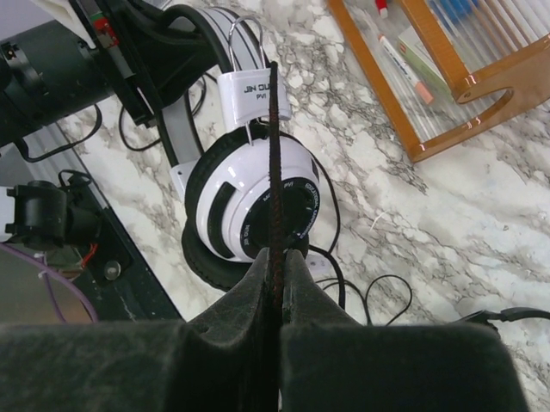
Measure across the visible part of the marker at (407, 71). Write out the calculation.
Real size ≈ 12.2 cm
Edges: (379, 34), (431, 103)
Size in the image = √((431 − 379)² + (103 − 34)²) = 86 px
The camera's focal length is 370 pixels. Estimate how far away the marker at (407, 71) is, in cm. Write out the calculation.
Depth = focal length × real size ÷ size in the image = 370 × 12.2 ÷ 86 = 52.5 cm
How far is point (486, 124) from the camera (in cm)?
45.8
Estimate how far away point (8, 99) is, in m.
0.231
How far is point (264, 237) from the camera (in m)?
0.245
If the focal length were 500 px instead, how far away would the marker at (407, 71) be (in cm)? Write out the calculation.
Depth = focal length × real size ÷ size in the image = 500 × 12.2 ÷ 86 = 70.9 cm
